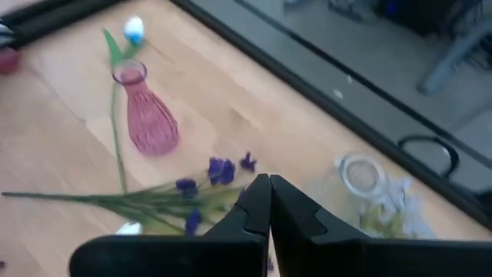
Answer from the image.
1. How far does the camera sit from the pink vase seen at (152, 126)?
That's 12.9 inches.
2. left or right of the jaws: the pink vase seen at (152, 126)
Should be left.
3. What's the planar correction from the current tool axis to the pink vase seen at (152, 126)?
You'd move 5.4 inches left and 1.7 inches down.
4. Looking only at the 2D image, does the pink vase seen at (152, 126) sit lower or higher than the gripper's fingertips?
In the 2D image, the pink vase seen at (152, 126) appears higher than the gripper's fingertips.
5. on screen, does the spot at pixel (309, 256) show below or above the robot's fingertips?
In the photo, the spot at pixel (309, 256) is below the robot's fingertips.
